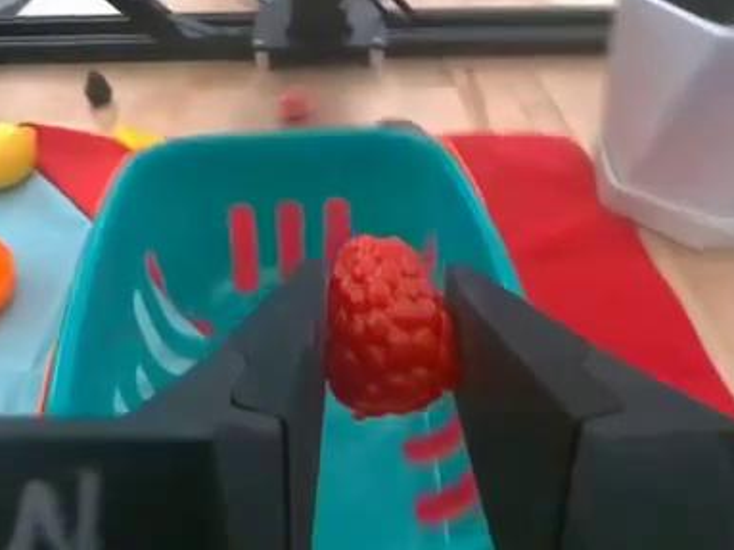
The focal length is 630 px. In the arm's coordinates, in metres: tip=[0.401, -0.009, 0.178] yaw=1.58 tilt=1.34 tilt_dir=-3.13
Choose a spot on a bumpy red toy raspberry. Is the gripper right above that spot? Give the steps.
Bumpy red toy raspberry: at (382, 326)
Where the gripper would land: (378, 307)
Offset right in the image ≈ 0.000 m
Offset up in the image ≈ -0.009 m
Image right, in the arm's axes = (cos(yaw), sin(yaw)) = (cos(1.58), sin(1.58)) = (-0.009, 1.000)
Image up, in the arm's axes = (-sin(yaw), cos(yaw)) = (-1.000, -0.009)
Move = offset right · image right + offset up · image up = 0.000 · (-0.009, 1.000) + (-0.009) · (-1.000, -0.009) = (0.009, 0.000) m
Goal = tip + move = (0.401, -0.009) + (0.009, 0.000) = (0.410, -0.009) m
Distance to move = √(0.009² + 0.000²) = 0.009 m
Lined up (within 0.02 m)? 0.009 < 0.02, so yes
